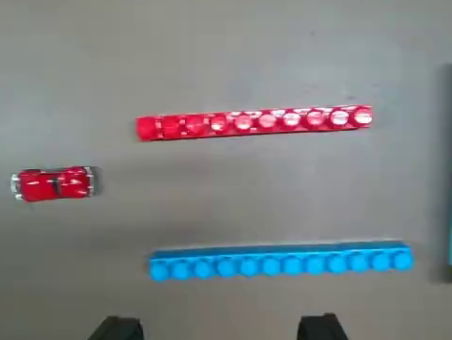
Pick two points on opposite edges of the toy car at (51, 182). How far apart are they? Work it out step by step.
Physical span ~ 4.2 cm
Opposite edges: (51, 169), (53, 199)
Apparent span = sqrt((53 - 51)**2 + (199 - 169)**2) = 30 px
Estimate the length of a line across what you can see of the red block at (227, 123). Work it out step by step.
Physical span ~ 30.9 cm
Opposite edges: (136, 129), (371, 116)
Apparent span = sqrt((371 - 136)**2 + (129 - 116)**2) = 235 px
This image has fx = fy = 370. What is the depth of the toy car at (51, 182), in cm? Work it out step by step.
Depth = focal length * physical span / apparent span = 370 * 4.2 / 30 = 51.8 cm
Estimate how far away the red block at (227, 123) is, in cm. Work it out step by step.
Depth = focal length * physical span / apparent span = 370 * 30.9 / 235 = 48.7 cm
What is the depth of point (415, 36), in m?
0.51
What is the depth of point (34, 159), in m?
0.54
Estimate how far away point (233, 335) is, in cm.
59.9
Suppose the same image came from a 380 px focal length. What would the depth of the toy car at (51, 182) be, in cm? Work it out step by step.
Depth = focal length * physical span / apparent span = 380 * 4.2 / 30 = 53.2 cm
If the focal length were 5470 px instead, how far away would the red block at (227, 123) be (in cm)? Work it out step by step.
Depth = focal length * physical span / apparent span = 5470 * 30.9 / 235 = 719.2 cm
